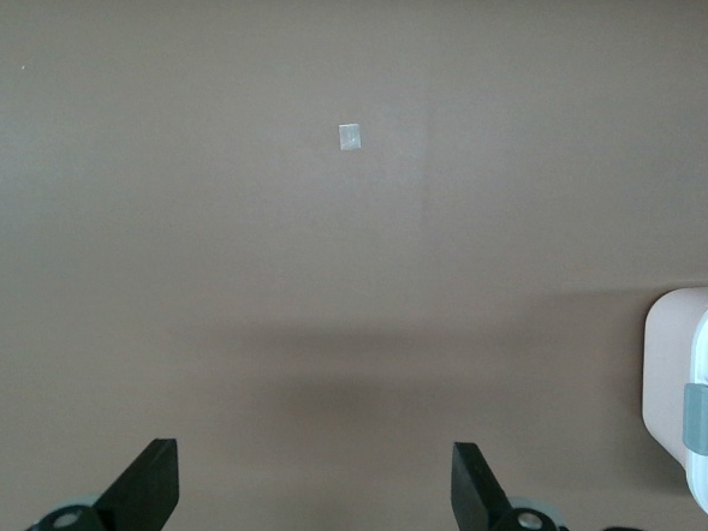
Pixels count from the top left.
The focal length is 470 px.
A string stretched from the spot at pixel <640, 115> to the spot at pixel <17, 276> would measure 757 millimetres.
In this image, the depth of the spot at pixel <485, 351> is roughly 575 millimetres.
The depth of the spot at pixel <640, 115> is 529 millimetres.
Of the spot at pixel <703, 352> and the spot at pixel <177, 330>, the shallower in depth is the spot at pixel <703, 352>.
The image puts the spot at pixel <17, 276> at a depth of 559 millimetres.
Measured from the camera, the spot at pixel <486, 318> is 570 millimetres away.
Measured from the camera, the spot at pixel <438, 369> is 576 millimetres away.
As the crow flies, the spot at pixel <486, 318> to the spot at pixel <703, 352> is 219 millimetres.
